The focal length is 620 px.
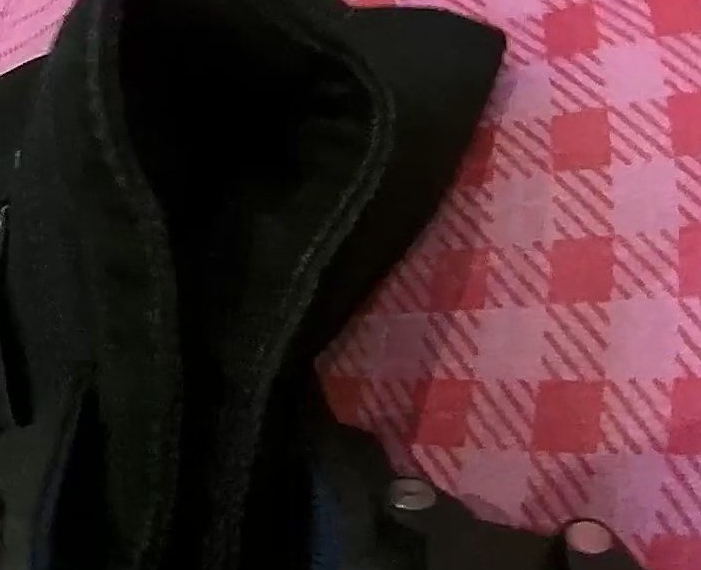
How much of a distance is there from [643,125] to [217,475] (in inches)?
3.90

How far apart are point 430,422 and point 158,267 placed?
6.4 centimetres

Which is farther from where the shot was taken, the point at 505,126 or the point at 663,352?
the point at 505,126

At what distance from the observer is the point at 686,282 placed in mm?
99

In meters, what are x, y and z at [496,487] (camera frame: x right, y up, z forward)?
(0.029, -0.037, 0.109)

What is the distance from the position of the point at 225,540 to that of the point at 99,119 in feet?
0.21

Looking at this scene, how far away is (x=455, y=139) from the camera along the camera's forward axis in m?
0.12

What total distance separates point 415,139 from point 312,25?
39 mm

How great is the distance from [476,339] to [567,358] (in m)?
0.02

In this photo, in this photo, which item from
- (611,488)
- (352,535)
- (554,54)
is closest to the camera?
(352,535)

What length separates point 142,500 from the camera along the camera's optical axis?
3.18 inches

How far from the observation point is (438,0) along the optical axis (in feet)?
0.46

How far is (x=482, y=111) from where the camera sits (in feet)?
0.41

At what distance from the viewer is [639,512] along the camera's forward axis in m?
0.09

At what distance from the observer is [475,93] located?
0.12 meters

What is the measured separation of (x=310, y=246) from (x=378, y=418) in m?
0.04

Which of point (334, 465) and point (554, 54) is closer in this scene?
point (334, 465)

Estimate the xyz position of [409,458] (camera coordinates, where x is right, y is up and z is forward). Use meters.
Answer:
(0.013, -0.034, 0.119)

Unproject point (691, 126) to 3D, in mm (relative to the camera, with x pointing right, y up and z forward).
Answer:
(68, 27, 104)

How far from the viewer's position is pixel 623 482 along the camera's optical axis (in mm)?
97

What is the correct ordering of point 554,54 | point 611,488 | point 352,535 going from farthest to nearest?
point 554,54
point 611,488
point 352,535

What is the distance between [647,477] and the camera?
95 millimetres
